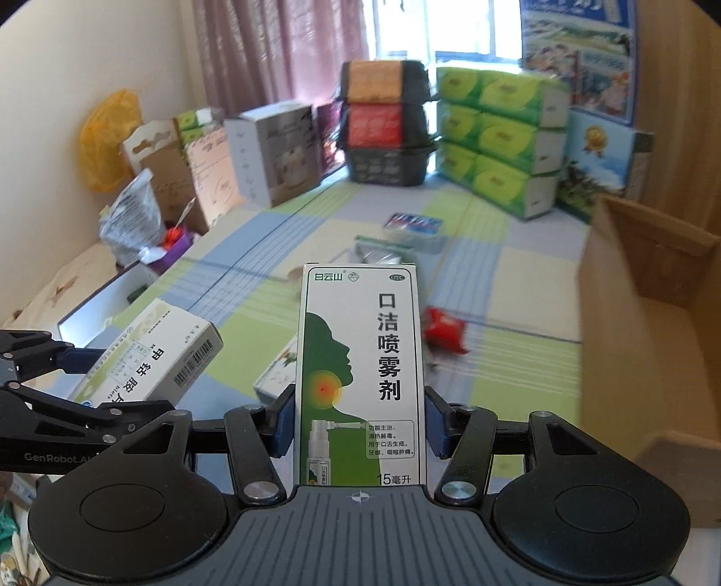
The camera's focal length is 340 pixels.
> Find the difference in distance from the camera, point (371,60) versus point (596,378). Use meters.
0.261 metres
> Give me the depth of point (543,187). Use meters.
0.489 metres
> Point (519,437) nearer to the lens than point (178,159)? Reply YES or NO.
YES
